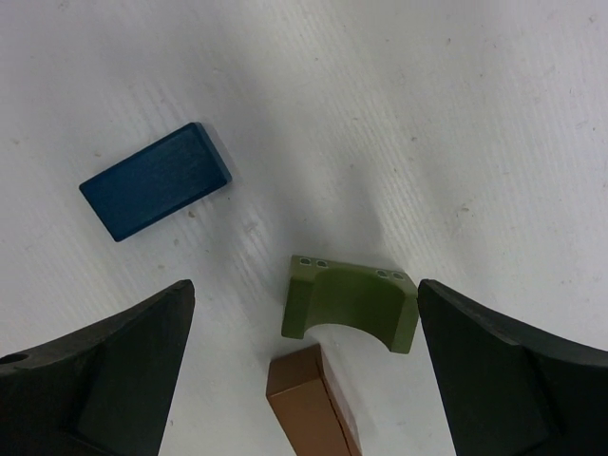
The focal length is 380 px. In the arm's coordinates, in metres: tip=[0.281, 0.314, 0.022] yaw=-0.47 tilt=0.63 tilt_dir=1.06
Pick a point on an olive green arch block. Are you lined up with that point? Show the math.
Olive green arch block: pixel (351, 306)
Spot straight below the gripper: (307, 266)
Offset right in the image: about 0.022 m
Offset up in the image: about -0.024 m
Image right, in the arm's axes = (cos(yaw), sin(yaw)) = (cos(-0.47), sin(-0.47)) = (0.892, -0.453)
Image up, in the arm's axes = (-sin(yaw), cos(yaw)) = (0.453, 0.892)
Move = offset right * image right + offset up * image up = 0.022 * (0.892, -0.453) + (-0.024) * (0.453, 0.892) = (0.009, -0.031) m
Goal = tip + move = (0.281, 0.314) + (0.009, -0.031) = (0.290, 0.283) m
Length of the move = sqrt(0.009^2 + (-0.031)^2) = 0.032 m
Lined up (within 0.02 m)? 0.032 >= 0.02, so no
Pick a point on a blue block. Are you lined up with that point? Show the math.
Blue block: pixel (155, 180)
Spot straight below the gripper: (307, 266)
Offset right in the image: about -0.066 m
Offset up in the image: about 0.036 m
Image right, in the arm's axes = (cos(yaw), sin(yaw)) = (cos(-0.47), sin(-0.47)) = (0.892, -0.453)
Image up, in the arm's axes = (-sin(yaw), cos(yaw)) = (0.453, 0.892)
Move = offset right * image right + offset up * image up = -0.066 * (0.892, -0.453) + 0.036 * (0.453, 0.892) = (-0.043, 0.062) m
Goal = tip + move = (0.281, 0.314) + (-0.043, 0.062) = (0.238, 0.376) m
Length of the move = sqrt((-0.043)^2 + 0.062^2) = 0.075 m
Lined up (within 0.02 m)? 0.075 >= 0.02, so no
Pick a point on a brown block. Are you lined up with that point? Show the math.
Brown block: pixel (313, 404)
Spot straight below the gripper: (307, 266)
Offset right in the image: about 0.004 m
Offset up in the image: about -0.067 m
Image right, in the arm's axes = (cos(yaw), sin(yaw)) = (cos(-0.47), sin(-0.47)) = (0.892, -0.453)
Image up, in the arm's axes = (-sin(yaw), cos(yaw)) = (0.453, 0.892)
Move = offset right * image right + offset up * image up = 0.004 * (0.892, -0.453) + (-0.067) * (0.453, 0.892) = (-0.027, -0.062) m
Goal = tip + move = (0.281, 0.314) + (-0.027, -0.062) = (0.254, 0.252) m
Length of the move = sqrt((-0.027)^2 + (-0.062)^2) = 0.068 m
Lined up (within 0.02 m)? 0.068 >= 0.02, so no
